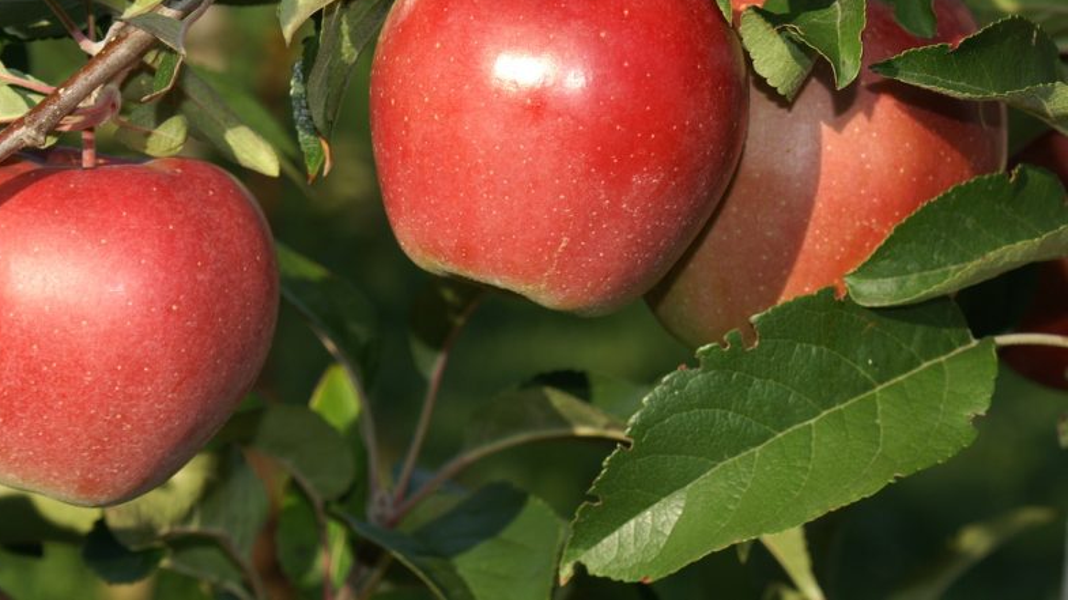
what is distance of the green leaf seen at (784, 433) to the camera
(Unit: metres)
The depth is 0.486 m.
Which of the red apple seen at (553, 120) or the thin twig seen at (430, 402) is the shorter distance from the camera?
The red apple is nearer the lens.
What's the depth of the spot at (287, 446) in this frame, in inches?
The depth is 24.8 in.
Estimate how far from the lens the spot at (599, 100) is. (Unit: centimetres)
It's roughly 47.7 cm from the lens.
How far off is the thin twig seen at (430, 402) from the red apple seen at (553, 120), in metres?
Around 0.218 m.
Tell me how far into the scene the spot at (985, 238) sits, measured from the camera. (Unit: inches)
19.1 in, roughly.
